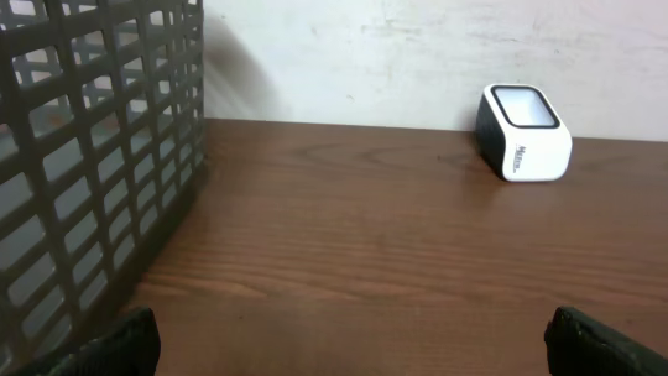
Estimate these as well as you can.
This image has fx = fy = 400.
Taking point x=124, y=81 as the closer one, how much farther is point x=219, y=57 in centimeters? 31.6 cm
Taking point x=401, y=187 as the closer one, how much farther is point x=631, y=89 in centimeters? 12.5 cm
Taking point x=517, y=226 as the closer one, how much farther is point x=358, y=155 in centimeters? 12.2 cm
